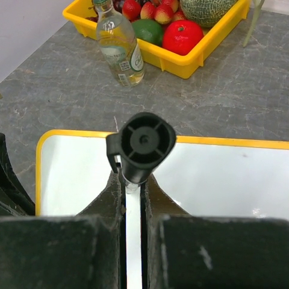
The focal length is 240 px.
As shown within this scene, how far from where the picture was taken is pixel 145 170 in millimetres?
75

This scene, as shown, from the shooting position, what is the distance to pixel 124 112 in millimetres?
446

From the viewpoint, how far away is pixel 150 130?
0.069 metres

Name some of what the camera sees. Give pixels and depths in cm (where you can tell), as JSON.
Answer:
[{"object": "black-capped marker", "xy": [141, 144], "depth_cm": 7.0}, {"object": "small clear bottle", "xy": [119, 48]}, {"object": "yellow fruit tray", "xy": [187, 63], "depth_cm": 39.3}]

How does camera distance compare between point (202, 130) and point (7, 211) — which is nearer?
point (7, 211)

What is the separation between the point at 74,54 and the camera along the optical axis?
56.5 centimetres

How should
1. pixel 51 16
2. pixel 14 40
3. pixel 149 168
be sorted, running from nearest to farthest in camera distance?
1. pixel 149 168
2. pixel 14 40
3. pixel 51 16

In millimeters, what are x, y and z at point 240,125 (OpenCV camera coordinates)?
(154, -31, 380)

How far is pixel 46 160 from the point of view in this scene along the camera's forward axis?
23.9 centimetres

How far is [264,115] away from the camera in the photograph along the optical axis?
37.9 centimetres

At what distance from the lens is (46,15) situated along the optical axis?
0.665 meters

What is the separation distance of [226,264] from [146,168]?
45 millimetres

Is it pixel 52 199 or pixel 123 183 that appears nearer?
pixel 123 183

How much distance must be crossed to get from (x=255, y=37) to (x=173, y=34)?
17.3cm

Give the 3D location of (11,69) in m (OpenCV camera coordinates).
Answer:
(-0.374, -0.211, 0.646)

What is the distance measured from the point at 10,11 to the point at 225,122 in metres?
0.606

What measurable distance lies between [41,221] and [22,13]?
75.4cm

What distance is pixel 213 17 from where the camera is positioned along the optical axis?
1.437 feet
